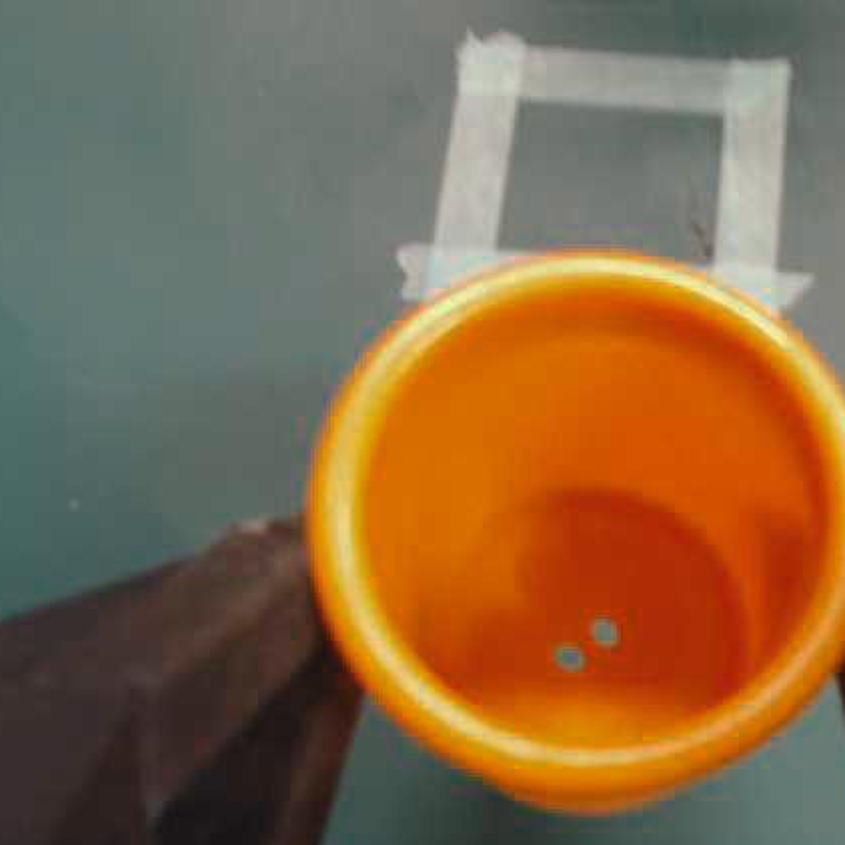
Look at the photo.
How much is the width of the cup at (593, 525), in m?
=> 0.057 m
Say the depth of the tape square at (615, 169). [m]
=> 0.225 m
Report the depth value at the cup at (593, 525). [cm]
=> 16.3 cm
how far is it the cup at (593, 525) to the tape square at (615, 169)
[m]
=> 0.087 m
